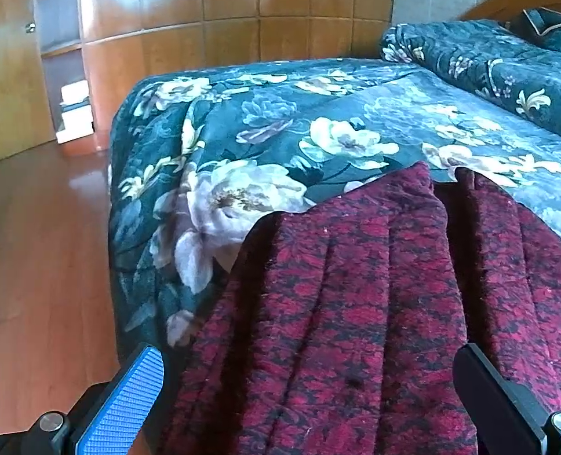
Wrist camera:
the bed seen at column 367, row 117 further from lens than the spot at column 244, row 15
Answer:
No
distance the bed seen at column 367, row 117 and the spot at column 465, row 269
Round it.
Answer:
Roughly 52 cm
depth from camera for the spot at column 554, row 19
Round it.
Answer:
Roughly 98 cm
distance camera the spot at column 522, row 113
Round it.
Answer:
Roughly 88 cm
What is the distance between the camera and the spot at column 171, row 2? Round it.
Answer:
Roughly 167 cm
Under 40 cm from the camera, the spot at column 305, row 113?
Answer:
No
